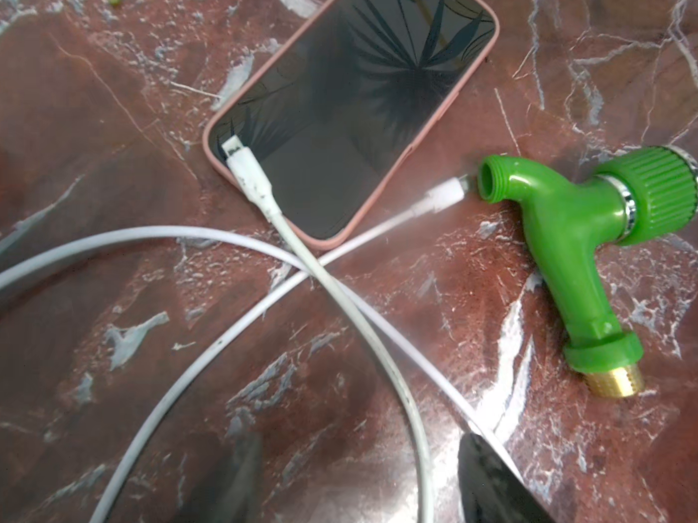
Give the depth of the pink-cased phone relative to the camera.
140 mm.
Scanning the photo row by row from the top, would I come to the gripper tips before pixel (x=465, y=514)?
Yes.
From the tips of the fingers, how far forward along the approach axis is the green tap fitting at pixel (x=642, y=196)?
71 mm.
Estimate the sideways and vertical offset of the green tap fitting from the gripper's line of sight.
117 mm right, 47 mm up.
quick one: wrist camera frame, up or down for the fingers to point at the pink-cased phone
Up.
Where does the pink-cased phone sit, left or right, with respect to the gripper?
Left.
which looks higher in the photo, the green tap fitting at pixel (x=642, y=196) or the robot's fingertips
The green tap fitting at pixel (x=642, y=196).
